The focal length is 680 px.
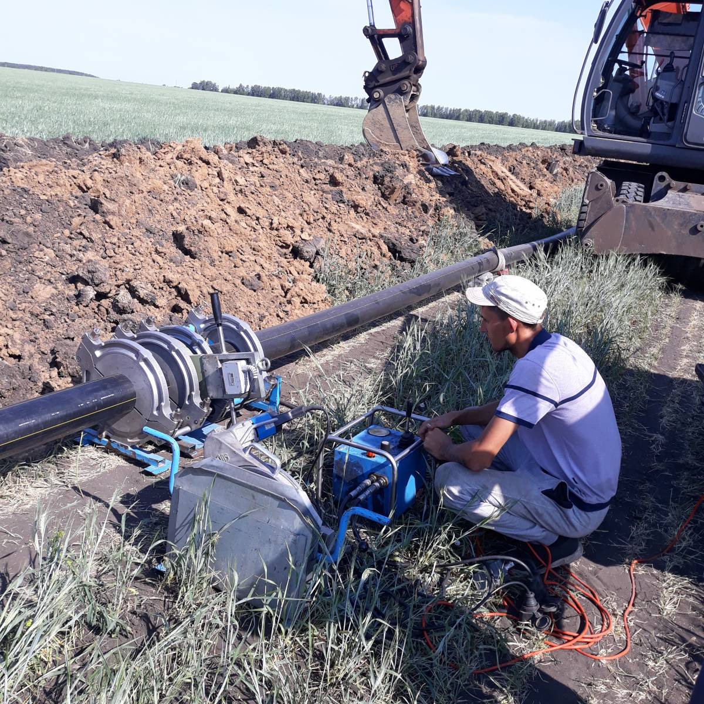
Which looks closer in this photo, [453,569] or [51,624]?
[51,624]

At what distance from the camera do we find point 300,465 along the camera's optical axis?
137 inches

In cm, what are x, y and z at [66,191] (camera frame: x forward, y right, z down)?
(541, -226, -127)

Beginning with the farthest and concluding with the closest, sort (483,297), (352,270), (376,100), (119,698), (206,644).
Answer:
(376,100), (352,270), (483,297), (206,644), (119,698)

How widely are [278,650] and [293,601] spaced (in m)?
0.20

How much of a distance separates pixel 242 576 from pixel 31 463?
4.78ft

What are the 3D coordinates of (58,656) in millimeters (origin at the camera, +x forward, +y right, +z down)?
(2211, -949, 985)

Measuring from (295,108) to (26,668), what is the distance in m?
44.6

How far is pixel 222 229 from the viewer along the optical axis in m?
5.97

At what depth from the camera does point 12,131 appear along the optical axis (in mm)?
11664

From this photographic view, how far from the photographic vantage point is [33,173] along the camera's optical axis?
5.44 meters

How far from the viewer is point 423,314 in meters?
6.51

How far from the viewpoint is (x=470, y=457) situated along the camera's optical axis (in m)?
2.75

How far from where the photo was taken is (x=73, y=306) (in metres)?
4.52

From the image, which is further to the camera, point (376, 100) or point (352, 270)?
point (376, 100)

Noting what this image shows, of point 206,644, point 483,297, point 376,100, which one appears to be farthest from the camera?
point 376,100

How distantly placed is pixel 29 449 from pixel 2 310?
5.33 feet

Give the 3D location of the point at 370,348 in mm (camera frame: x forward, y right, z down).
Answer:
(5434, 147, -26)

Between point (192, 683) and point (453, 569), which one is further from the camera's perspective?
point (453, 569)

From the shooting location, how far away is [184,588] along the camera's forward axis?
249cm

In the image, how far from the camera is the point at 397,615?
8.40ft

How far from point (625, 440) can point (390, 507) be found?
2.17m

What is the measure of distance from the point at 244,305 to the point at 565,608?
3.41 meters
